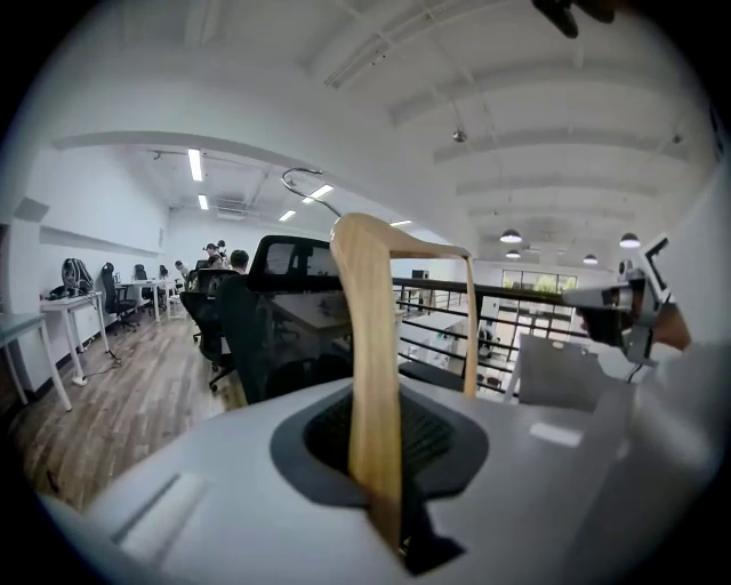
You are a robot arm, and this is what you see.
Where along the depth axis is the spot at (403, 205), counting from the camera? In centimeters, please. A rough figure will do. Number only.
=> 282
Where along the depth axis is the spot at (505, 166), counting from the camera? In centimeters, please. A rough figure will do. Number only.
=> 274
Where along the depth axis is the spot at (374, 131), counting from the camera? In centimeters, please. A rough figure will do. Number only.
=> 202
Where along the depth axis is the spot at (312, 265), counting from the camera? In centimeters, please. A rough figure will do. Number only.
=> 57
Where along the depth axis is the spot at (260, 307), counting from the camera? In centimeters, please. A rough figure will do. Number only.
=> 46
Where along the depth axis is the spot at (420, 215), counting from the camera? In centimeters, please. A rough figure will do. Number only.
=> 328
